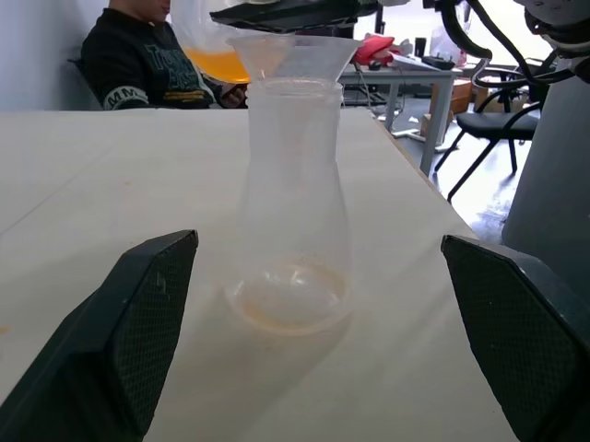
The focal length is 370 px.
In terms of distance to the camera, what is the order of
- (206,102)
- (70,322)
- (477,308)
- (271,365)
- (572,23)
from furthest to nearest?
1. (206,102)
2. (572,23)
3. (271,365)
4. (477,308)
5. (70,322)

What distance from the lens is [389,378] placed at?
0.181 meters

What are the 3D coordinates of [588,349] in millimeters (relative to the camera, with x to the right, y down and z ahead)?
(46, 20, 56)

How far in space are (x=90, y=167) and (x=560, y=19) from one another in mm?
482

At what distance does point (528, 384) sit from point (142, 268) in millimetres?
76

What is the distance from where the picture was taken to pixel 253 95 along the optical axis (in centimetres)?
16.1

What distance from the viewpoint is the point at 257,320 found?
213 mm

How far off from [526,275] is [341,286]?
0.177 m

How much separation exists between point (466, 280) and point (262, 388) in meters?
0.122

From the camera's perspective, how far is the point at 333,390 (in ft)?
0.572

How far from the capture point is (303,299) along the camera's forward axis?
22.7 cm

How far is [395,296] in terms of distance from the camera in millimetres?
237

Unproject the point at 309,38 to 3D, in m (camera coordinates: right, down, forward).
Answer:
(0.006, -0.077, 0.150)

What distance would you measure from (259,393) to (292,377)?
19mm

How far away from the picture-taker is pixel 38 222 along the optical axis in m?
0.319

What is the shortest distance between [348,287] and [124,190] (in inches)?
10.50

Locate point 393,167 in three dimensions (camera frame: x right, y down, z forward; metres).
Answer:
(0.122, -0.068, 0.450)

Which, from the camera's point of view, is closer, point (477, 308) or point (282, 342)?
point (477, 308)

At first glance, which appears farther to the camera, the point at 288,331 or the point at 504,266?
the point at 288,331

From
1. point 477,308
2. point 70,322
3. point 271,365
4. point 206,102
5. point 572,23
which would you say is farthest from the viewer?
point 206,102

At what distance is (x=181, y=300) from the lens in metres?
0.088

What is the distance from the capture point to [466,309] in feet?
0.294

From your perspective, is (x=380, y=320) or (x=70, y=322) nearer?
(x=70, y=322)
